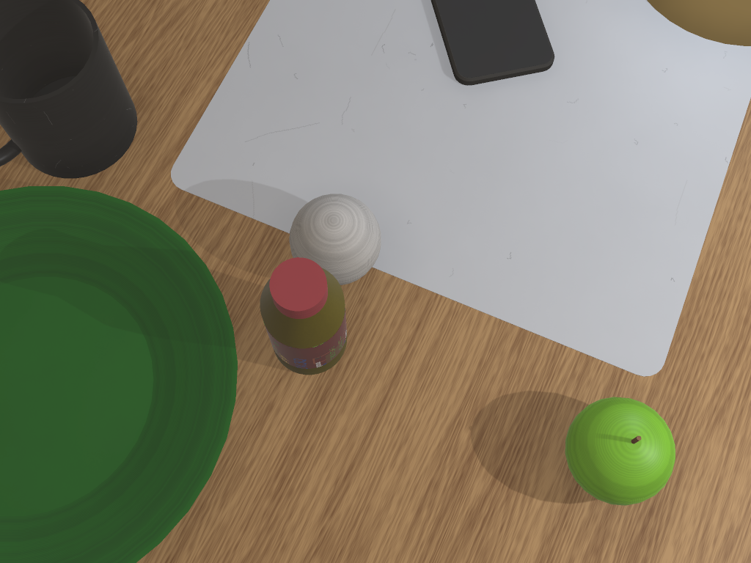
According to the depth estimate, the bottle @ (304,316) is 45.4 centimeters from the camera.
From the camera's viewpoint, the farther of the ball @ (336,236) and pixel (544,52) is pixel (544,52).
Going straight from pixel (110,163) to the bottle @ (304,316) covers 21.3 centimeters.
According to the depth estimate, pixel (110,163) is 58.0 centimeters from the camera.
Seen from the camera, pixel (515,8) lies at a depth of 62.2 centimeters.
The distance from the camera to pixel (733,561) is 49.6 centimeters.
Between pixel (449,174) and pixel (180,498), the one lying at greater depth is pixel (449,174).
